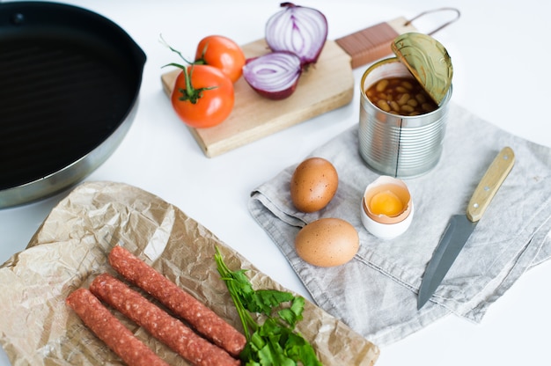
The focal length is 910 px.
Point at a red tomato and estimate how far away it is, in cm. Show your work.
Pixel: (202, 96)
Edges: (194, 127), (211, 66)
Apparent span = sqrt((211 - 194)^2 + (127 - 66)^2) = 63 px
Real span ≈ 6.2 cm
Depth = focal length * real span / apparent span = 910 * 6.2 / 63 = 89.6 cm
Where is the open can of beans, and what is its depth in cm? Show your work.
Pixel: (402, 116)
Edges: (399, 176), (416, 33)
Apparent span = sqrt((416 - 399)^2 + (176 - 33)^2) = 144 px
Real span ≈ 13.3 cm
Depth = focal length * real span / apparent span = 910 * 13.3 / 144 = 84.0 cm
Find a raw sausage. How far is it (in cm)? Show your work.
Pixel: (176, 300)
Edges: (111, 251), (243, 347)
Apparent span = sqrt((243 - 111)^2 + (347 - 251)^2) = 163 px
Real span ≈ 13.8 cm
Depth = focal length * real span / apparent span = 910 * 13.8 / 163 = 77.0 cm
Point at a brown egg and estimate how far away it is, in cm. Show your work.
Pixel: (327, 242)
Edges: (295, 245), (359, 239)
Apparent span = sqrt((359 - 295)^2 + (245 - 239)^2) = 64 px
Real span ≈ 5.6 cm
Depth = focal length * real span / apparent span = 910 * 5.6 / 64 = 79.6 cm
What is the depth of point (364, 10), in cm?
108.2
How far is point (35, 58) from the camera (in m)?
0.991
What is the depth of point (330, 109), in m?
0.962
